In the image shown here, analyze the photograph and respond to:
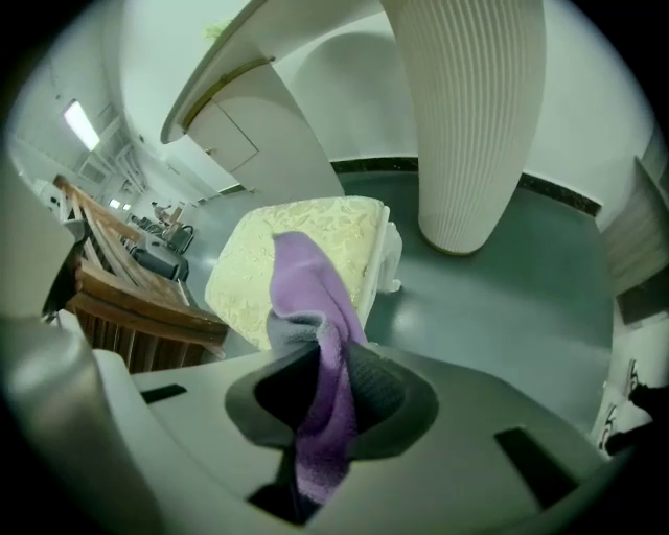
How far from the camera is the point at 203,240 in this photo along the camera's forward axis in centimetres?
168.1

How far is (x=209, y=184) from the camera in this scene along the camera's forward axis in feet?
6.358

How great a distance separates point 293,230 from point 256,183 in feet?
1.518

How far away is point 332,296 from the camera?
128 millimetres

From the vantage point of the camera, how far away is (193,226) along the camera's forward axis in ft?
7.564

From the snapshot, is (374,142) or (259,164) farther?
(374,142)

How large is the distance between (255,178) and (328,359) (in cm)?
63.8

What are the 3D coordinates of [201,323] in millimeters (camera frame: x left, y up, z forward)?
(719, -311, 652)

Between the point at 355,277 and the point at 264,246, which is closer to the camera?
the point at 355,277

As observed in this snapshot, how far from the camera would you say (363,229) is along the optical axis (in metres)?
0.194

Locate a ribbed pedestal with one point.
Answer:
(471,114)

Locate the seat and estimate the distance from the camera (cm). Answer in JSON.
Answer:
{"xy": [243, 274], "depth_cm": 23.9}

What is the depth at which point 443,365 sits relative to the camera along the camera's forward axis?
2.38 inches

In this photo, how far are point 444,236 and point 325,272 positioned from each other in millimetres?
505

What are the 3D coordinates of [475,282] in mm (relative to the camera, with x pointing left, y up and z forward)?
(-484, -62, 441)

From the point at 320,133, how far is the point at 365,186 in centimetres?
41.6

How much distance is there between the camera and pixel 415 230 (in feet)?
2.012

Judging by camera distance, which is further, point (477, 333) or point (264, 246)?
point (477, 333)

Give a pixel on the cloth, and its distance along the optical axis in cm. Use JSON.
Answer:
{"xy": [310, 293], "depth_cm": 12.4}

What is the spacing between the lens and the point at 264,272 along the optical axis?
0.720ft
